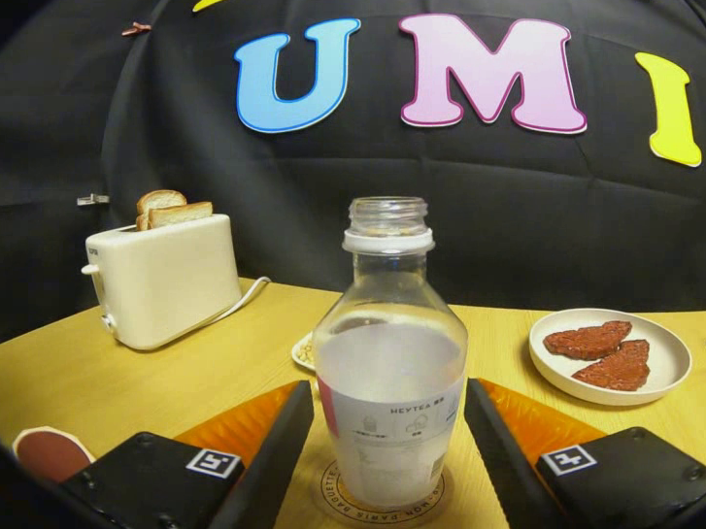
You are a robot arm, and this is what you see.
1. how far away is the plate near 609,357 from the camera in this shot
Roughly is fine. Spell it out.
Twenty-three centimetres.
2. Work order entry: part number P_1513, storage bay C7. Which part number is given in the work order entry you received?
P_1513
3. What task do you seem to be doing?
I seem to be picking up or putting down a clear plastic bottle.
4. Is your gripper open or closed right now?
Open, around the bottle
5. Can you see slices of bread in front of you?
Yes
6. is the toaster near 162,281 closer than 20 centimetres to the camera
No.
